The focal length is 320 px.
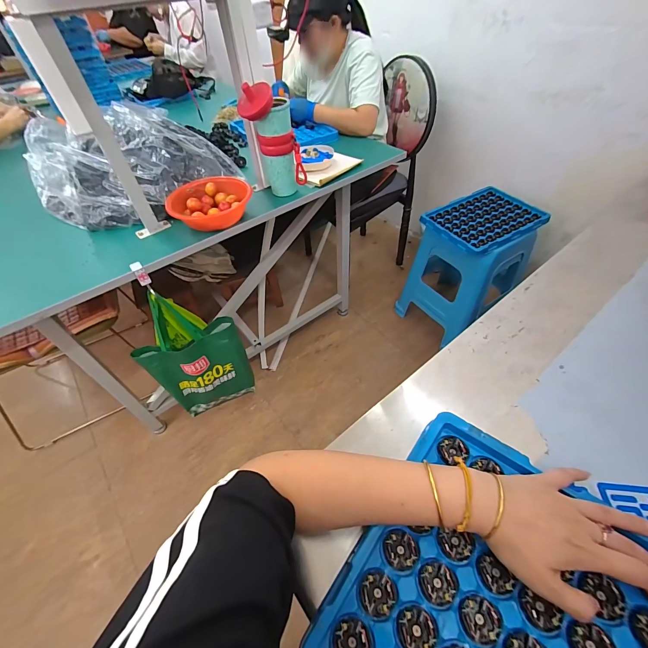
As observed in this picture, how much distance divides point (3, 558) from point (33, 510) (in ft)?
0.416

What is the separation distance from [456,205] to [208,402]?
1.112 m

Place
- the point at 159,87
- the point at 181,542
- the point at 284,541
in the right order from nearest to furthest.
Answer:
the point at 181,542
the point at 284,541
the point at 159,87

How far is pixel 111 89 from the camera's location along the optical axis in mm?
1357

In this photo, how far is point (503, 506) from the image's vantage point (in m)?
0.277

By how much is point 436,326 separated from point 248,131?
1.034 m

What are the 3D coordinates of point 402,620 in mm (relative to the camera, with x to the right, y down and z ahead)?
(67, 254, 273)

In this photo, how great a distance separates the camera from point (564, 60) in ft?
3.530

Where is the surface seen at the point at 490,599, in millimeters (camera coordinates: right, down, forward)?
(147, 243, 281)

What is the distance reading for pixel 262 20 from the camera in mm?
684

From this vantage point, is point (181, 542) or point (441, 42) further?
point (441, 42)

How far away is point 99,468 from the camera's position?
1119mm

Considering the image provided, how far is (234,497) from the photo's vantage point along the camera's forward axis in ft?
0.883

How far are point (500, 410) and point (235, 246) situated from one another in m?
1.097

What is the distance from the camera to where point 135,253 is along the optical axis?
2.452 feet

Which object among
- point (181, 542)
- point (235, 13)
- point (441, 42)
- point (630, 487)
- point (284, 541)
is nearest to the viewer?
point (181, 542)

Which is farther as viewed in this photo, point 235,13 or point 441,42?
point 441,42

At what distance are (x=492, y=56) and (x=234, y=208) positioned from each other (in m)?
1.196

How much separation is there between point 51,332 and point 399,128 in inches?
55.72

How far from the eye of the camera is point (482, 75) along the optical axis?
4.095 ft

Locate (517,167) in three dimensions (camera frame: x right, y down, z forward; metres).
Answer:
(0.823, -0.665, 1.356)

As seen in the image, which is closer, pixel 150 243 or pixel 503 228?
pixel 150 243

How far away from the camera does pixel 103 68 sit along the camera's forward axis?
4.289ft
